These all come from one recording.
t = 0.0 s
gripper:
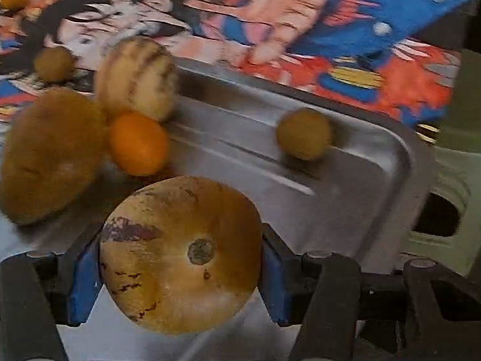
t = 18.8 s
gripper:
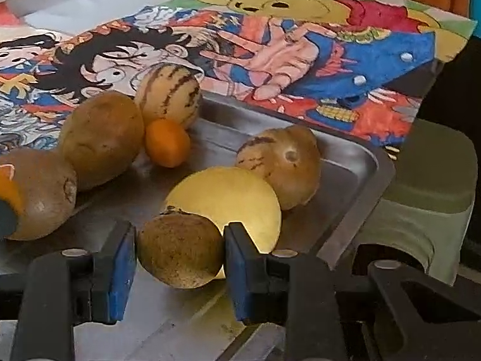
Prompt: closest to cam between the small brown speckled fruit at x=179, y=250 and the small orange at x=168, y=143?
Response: The small brown speckled fruit is in front.

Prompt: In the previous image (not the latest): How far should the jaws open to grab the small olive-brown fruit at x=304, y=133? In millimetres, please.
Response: 28 millimetres wide.

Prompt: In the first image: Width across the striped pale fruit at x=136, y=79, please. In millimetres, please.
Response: 46 millimetres, roughly.

